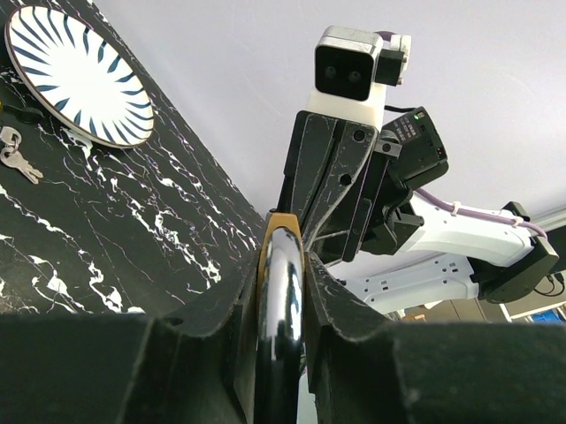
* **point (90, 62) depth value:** 19 in
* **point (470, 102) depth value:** 26 in
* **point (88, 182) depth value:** 16 in
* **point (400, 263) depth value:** 36 in
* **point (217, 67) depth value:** 26 in
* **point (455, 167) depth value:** 29 in
